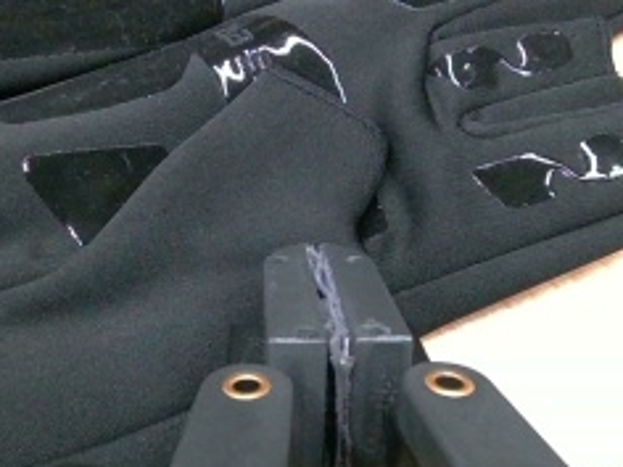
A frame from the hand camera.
[request] Figure out whether the surface at 40,302 or the surface at 341,360 is nearer the camera. Answer in a sentence.
[reply] The surface at 341,360 is closer to the camera.
[request] distance camera the surface at 48,135
Answer in mm. A rough figure will do. Answer in a sentence.
[reply] The depth is 120 mm.
[request] What distance separates the surface at 587,62 from the camera? Answer in mm. A rough figure will do. Tell me briefly.
[reply] Depth: 163 mm.
[request] Estimate the camera's range to the surface at 133,273. Answer in mm. A rough figure will do. Tell me briefly.
[reply] 109 mm or so.
[request] camera to the surface at 167,294 distance pls
Answer in mm. A rough figure will do. Tell me briefly.
[reply] Approximately 109 mm.
[request] Report the depth value at the surface at 384,164. Answer in mm. A rough figure will do. Answer in a sentence.
[reply] The camera is 137 mm from the surface at 384,164.
